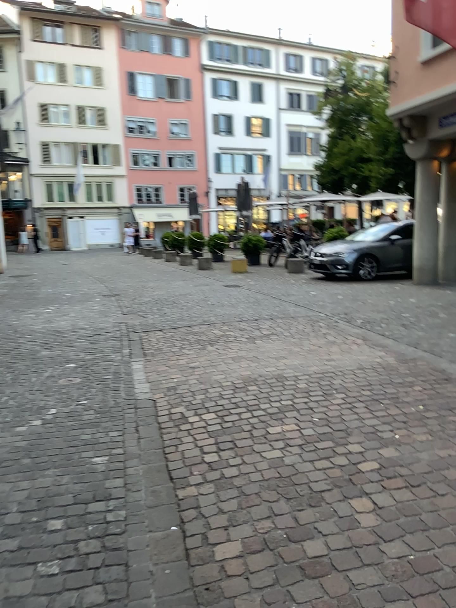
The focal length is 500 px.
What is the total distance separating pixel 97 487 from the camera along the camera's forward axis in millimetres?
2695

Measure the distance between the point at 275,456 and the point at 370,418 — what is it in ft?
2.65

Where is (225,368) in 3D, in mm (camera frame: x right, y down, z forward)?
(-13, 673, 4777)

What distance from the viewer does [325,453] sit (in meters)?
2.87

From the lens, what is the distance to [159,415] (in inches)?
147

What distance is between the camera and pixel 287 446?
9.86 feet

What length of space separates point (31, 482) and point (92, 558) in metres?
0.83

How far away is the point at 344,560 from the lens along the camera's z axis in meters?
1.97

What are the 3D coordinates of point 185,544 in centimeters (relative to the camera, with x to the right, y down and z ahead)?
(-18, 107, 218)

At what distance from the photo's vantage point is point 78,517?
241 cm

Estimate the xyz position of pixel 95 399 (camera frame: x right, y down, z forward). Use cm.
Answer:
(-109, 84, 415)

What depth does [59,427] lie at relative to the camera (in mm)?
3539

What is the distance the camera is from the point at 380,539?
207 centimetres

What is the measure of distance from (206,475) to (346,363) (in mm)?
2306

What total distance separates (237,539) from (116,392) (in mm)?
2388

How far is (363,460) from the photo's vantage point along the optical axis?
108 inches

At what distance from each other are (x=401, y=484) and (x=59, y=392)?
2978 millimetres
